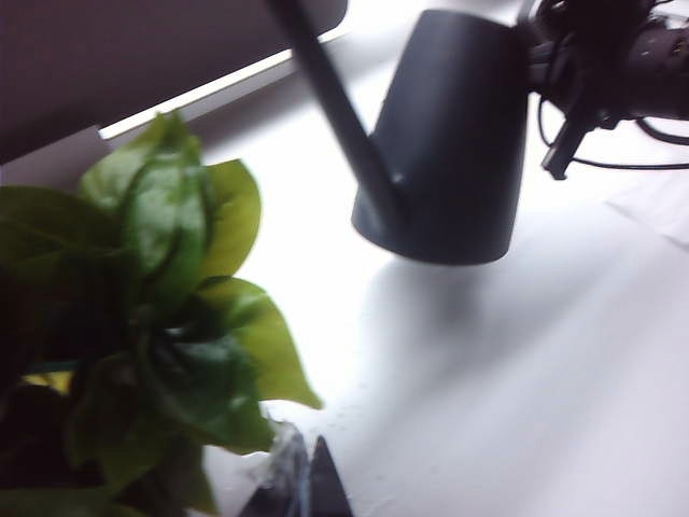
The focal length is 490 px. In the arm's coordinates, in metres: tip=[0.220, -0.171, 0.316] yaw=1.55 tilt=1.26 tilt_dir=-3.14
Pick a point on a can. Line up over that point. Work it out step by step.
Can: at (452, 141)
Spot straight below the gripper: below the image
Offset right in the image ~ 0.071 m
Offset up in the image ~ 0.273 m
Image right, in the arm's axes = (cos(yaw), sin(yaw)) = (cos(1.55), sin(1.55)) = (0.021, 1.000)
Image up, in the arm's axes = (-sin(yaw), cos(yaw)) = (-1.000, 0.021)
Move = offset right * image right + offset up * image up = 0.071 * (0.021, 1.000) + 0.273 * (-1.000, 0.021) = (-0.272, 0.077) m
New position = tip + move = (0.220, -0.171) + (-0.272, 0.077) = (-0.052, -0.094) m
Length of the move = sqrt((-0.272)**2 + 0.077**2) = 0.283 m
Lined up before the move (within 0.02 m)? 0.283 >= 0.02, so no
